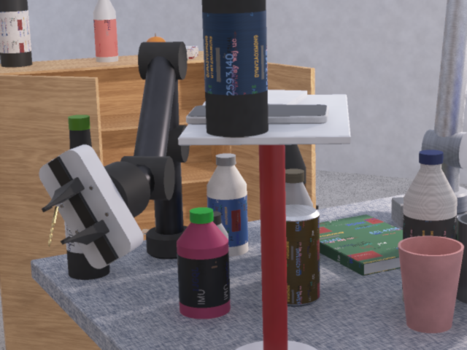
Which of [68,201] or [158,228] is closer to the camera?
[68,201]

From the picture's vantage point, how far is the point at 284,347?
1086 millimetres

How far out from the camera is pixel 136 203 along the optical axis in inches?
45.01

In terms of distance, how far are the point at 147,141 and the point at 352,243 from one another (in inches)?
14.74

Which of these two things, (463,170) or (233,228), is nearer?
(233,228)

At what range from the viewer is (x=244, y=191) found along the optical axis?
4.828 ft

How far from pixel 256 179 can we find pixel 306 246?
5.150ft

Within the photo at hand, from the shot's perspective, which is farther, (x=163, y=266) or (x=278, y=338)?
(x=163, y=266)

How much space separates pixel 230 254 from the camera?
4.856ft

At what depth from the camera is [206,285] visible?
123.3cm

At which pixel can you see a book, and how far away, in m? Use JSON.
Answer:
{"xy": [361, 243], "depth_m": 1.465}

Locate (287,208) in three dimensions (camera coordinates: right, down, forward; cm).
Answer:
(7.0, 4.4, 128.6)

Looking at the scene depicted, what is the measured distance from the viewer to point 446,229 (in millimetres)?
1232

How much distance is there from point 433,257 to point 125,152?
1966mm

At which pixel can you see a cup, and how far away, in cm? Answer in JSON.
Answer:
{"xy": [430, 281], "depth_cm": 115.6}

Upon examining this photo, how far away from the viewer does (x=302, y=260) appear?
4.123ft

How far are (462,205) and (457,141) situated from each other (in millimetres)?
111

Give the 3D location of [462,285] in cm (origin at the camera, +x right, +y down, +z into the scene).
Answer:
(29.6, 14.3, 127.0)

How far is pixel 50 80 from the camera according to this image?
2.557 m
